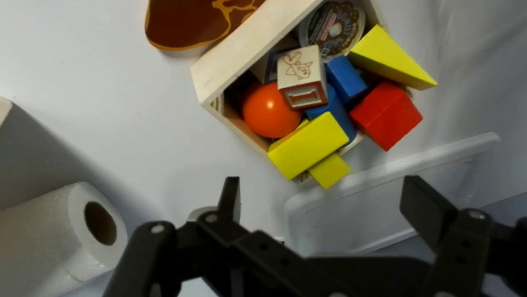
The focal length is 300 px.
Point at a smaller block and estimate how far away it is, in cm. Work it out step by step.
Pixel: (329, 170)
Edges: (316, 180), (343, 160)
Size in the image = sqrt((343 - 316)^2 + (180 - 160)^2) = 34 px
Physical size ≈ 2.8 cm
Depth = focal length * physical size / size in the image = 300 * 2.8 / 34 = 24.7 cm
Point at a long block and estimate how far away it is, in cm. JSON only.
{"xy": [309, 144], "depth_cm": 23.4}
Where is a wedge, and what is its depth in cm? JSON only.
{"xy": [389, 57], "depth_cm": 20.5}
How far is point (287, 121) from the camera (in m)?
0.235
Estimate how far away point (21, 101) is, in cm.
22.4
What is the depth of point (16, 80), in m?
0.215
